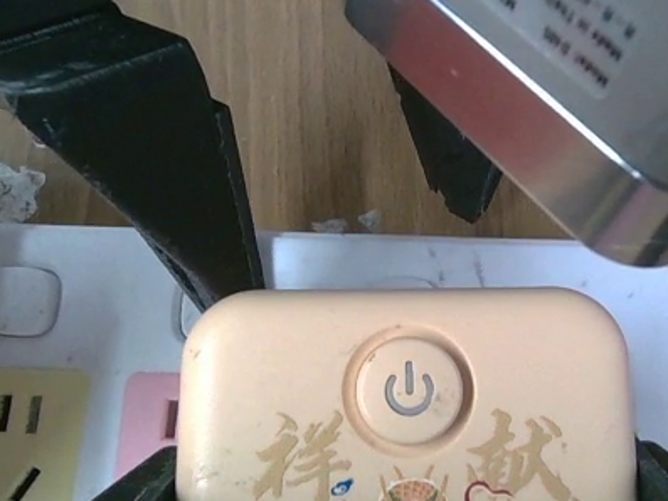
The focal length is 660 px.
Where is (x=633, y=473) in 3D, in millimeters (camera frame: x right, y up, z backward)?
(37, -28, -77)

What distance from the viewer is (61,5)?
89 millimetres

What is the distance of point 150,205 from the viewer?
94 mm

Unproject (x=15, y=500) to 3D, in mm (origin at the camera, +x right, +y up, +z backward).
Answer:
(-64, -51, -140)

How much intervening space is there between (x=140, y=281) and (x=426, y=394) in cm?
9.1

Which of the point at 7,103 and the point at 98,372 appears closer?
the point at 7,103

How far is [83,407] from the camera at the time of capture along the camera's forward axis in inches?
5.66

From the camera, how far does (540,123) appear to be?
0.201 ft

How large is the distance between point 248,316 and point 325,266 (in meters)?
0.066

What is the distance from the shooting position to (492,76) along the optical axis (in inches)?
2.52

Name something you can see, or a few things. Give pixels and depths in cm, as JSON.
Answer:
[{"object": "beige plug", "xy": [413, 389], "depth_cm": 7.7}]

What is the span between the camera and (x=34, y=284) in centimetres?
15.2

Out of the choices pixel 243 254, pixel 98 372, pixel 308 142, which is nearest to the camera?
pixel 243 254

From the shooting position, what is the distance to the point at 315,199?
0.601ft

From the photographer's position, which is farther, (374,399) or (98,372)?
(98,372)

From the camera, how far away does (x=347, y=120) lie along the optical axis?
188 millimetres

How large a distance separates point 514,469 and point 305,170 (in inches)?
4.87
